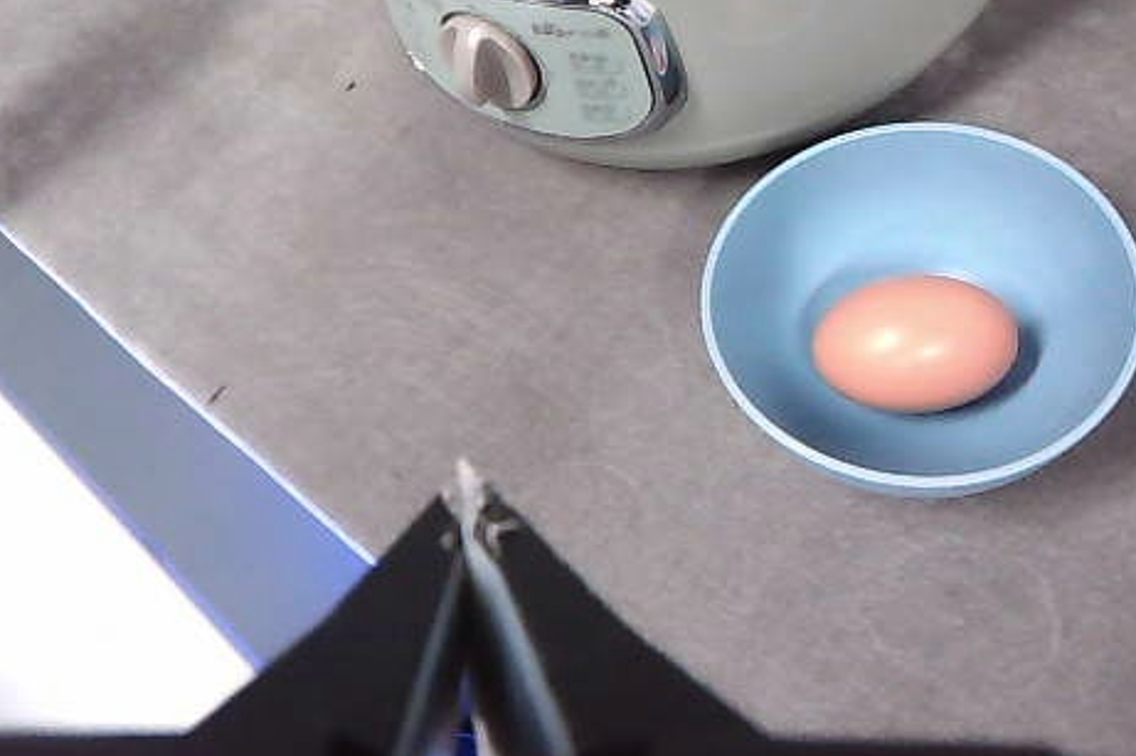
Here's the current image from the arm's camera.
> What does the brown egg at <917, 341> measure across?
0.042 meters
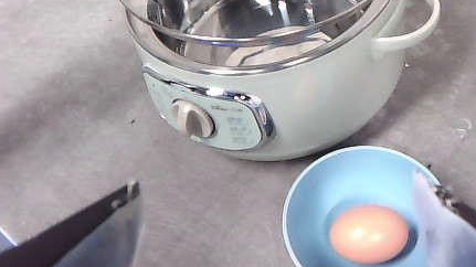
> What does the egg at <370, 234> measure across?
0.060 meters
